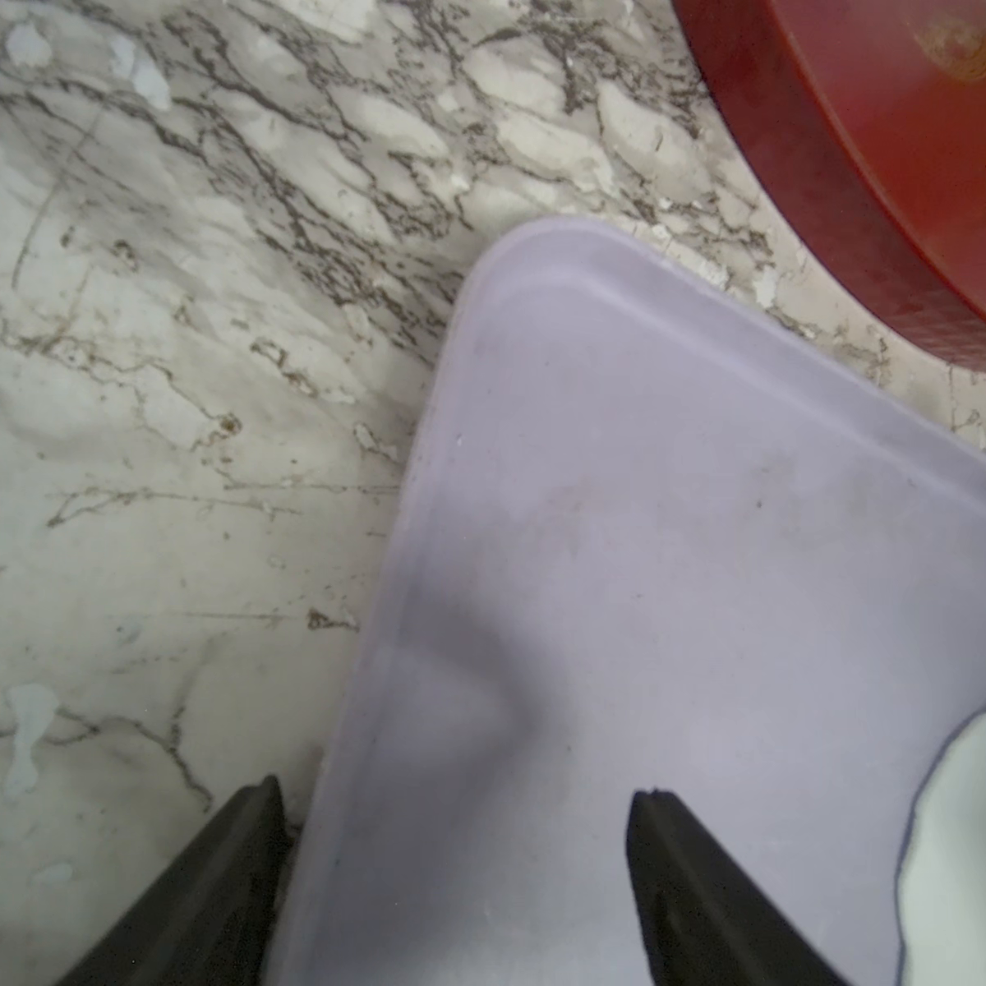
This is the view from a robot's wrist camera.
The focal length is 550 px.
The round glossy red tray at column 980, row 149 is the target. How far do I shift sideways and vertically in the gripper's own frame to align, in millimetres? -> right 200 millimeters, then up 106 millimeters
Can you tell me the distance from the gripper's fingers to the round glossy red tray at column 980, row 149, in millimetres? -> about 290 millimeters
